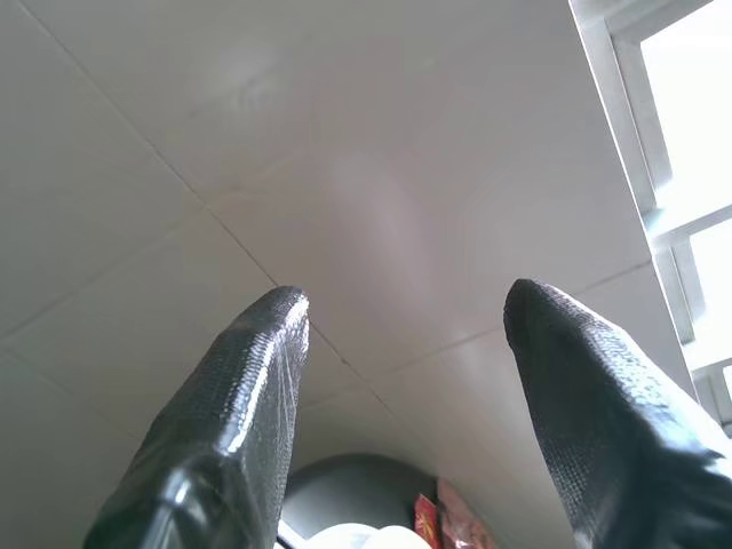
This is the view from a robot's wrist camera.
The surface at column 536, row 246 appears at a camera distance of 306 mm.
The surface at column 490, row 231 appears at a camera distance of 301 mm.
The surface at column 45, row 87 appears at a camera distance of 258 mm.
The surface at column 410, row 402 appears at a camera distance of 407 mm.
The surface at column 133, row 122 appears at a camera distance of 268 mm.
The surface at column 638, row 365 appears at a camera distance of 65 mm.
